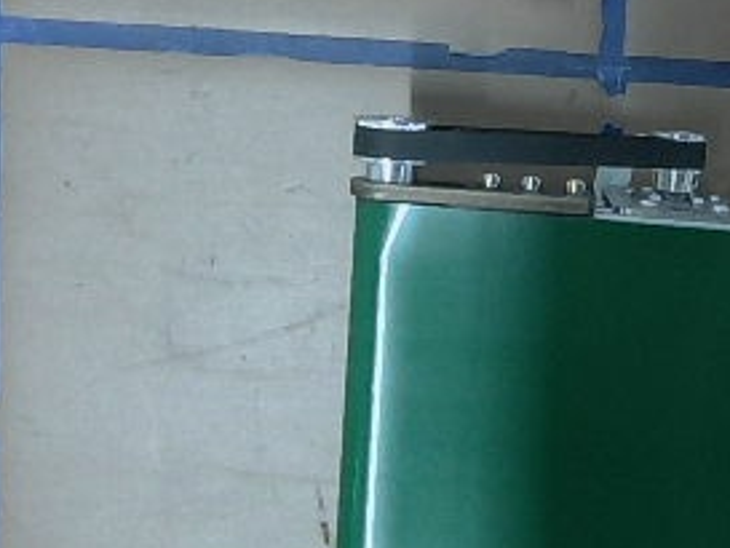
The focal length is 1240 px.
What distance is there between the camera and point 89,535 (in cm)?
52.2

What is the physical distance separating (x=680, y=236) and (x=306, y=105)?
15.7cm

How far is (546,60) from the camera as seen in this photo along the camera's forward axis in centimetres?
46.3

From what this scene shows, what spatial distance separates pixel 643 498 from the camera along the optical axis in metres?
0.41

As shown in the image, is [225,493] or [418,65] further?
[225,493]

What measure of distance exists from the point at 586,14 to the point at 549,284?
11.6 cm

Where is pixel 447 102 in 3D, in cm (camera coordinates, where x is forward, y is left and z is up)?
(47.0, -3.2, 6.5)

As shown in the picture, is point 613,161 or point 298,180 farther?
point 298,180

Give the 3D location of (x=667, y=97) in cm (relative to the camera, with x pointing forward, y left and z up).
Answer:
(46.0, -11.5, 6.7)

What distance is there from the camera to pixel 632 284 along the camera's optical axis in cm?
40.4

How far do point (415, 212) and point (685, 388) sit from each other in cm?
10.8

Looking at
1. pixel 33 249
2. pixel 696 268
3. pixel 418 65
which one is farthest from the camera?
pixel 33 249

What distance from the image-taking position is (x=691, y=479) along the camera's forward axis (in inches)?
16.24

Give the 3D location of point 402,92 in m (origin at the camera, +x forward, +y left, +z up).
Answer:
(0.472, -0.014, 0.069)

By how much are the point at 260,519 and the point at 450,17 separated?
8.43 inches

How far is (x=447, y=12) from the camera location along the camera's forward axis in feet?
1.52

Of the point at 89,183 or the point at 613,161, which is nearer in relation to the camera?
the point at 613,161

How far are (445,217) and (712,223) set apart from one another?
8.8 cm

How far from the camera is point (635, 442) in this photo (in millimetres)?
413

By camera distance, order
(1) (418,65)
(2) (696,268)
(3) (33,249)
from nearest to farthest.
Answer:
(2) (696,268) < (1) (418,65) < (3) (33,249)

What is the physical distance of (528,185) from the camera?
0.41 m

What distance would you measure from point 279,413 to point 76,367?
0.08m

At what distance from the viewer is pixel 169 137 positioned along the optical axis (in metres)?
0.49
